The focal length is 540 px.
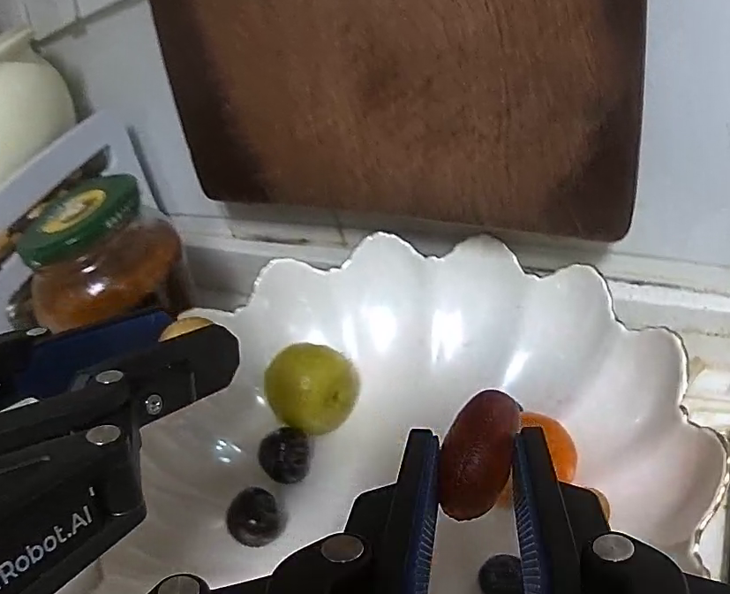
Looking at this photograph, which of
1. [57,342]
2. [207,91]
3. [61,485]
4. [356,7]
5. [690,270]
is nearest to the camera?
[61,485]

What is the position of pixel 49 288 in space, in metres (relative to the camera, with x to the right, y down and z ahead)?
(-0.179, -0.005, 0.269)

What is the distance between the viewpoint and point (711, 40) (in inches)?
7.07

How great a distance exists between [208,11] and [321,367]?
0.199 m

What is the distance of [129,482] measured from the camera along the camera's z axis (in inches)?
3.38

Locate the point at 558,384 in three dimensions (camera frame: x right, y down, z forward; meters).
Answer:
(0.098, 0.045, 0.265)

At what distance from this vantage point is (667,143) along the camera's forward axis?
0.221 metres

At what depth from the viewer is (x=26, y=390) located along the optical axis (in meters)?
0.129

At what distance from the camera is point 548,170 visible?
0.225m

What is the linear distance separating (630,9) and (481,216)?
0.122 meters

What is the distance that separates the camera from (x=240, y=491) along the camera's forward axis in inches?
9.85

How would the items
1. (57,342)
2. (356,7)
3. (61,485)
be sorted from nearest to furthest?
(61,485)
(57,342)
(356,7)

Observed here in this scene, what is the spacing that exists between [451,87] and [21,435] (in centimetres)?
20.8

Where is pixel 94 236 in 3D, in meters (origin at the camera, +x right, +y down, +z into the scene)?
(-0.142, -0.030, 0.257)

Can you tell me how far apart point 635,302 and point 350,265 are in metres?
0.164

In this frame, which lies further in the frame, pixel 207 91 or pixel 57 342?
pixel 207 91

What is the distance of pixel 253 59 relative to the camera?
265 millimetres

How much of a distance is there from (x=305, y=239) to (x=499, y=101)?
19.7cm

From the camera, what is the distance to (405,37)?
8.66 inches

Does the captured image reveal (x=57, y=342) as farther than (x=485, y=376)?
No

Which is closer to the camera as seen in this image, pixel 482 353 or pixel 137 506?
pixel 137 506

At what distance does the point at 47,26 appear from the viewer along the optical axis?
355 millimetres

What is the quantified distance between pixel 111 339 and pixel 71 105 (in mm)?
304
